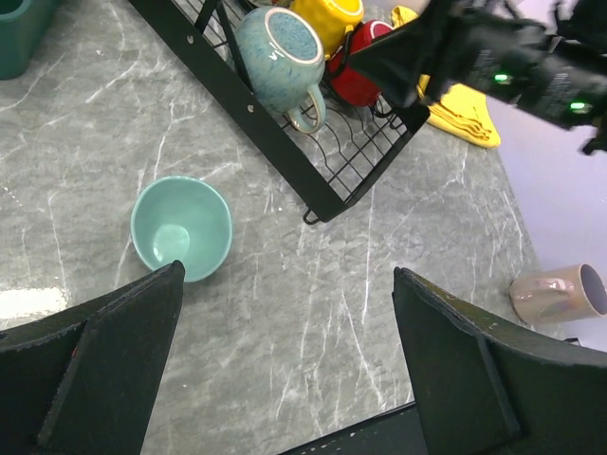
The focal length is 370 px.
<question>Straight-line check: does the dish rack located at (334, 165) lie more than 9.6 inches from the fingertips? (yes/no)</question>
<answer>yes</answer>
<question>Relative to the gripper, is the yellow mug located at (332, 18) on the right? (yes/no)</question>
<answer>yes</answer>
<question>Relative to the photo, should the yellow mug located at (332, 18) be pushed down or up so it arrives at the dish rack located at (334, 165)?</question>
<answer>down</answer>
